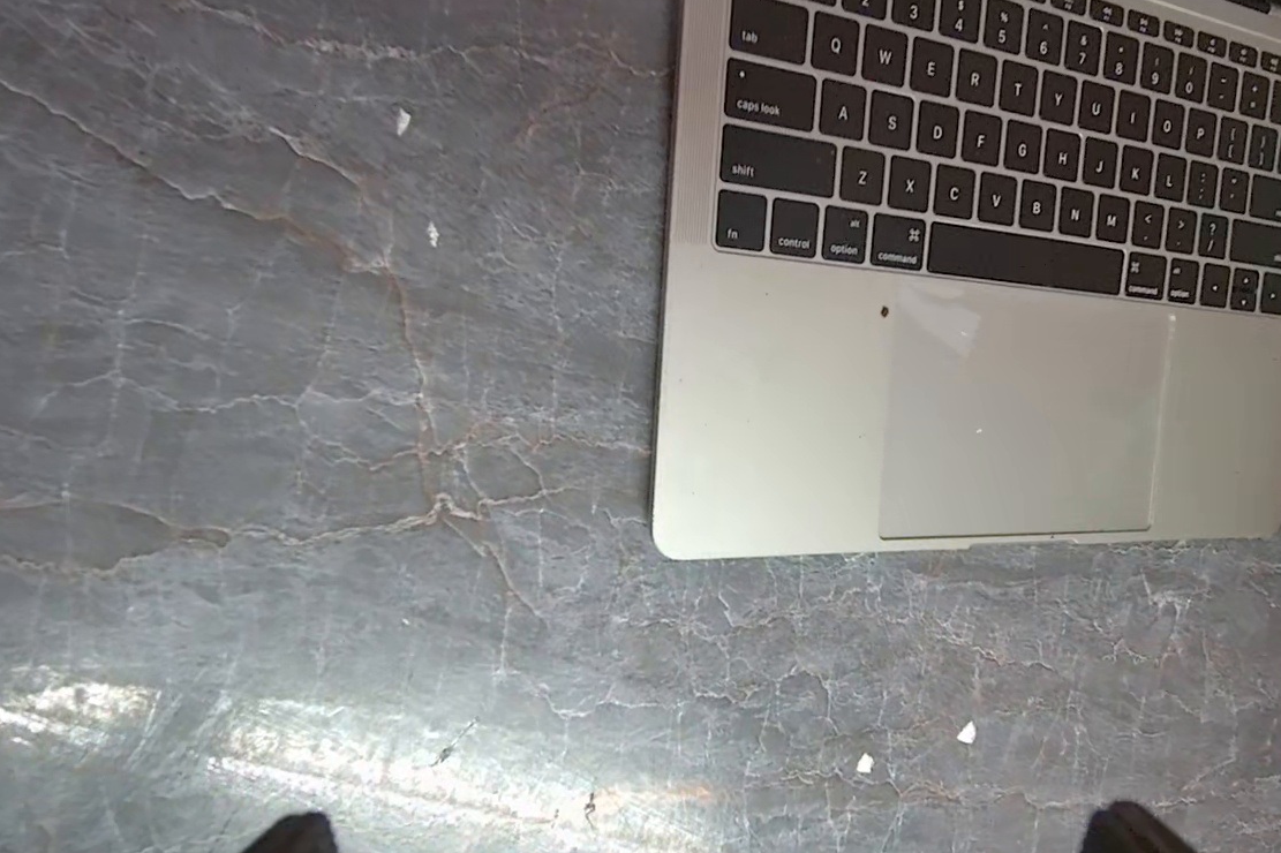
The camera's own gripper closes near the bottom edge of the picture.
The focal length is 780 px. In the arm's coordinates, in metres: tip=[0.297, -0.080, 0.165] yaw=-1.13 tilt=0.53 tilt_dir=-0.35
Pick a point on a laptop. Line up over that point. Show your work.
Laptop: at (1007, 115)
Going straight down, the gripper lands at: (516, 531)
Gap right in the image: about 0.177 m
Gap up in the image: about 0.129 m
Image right, in the arm's axes = (cos(yaw), sin(yaw)) = (cos(-1.13), sin(-1.13)) = (0.427, -0.904)
Image up, in the arm's axes = (-sin(yaw), cos(yaw)) = (0.904, 0.427)
Move = gap right * image right + gap up * image up = 0.177 * (0.427, -0.904) + 0.129 * (0.904, 0.427) = (0.192, -0.105) m
Goal = tip + move = (0.297, -0.080) + (0.192, -0.105) = (0.489, -0.185) m
Distance to move = sqrt(0.192^2 + (-0.105)^2) = 0.219 m
Lined up before the move (within 0.02 m)? 0.219 >= 0.02, so no
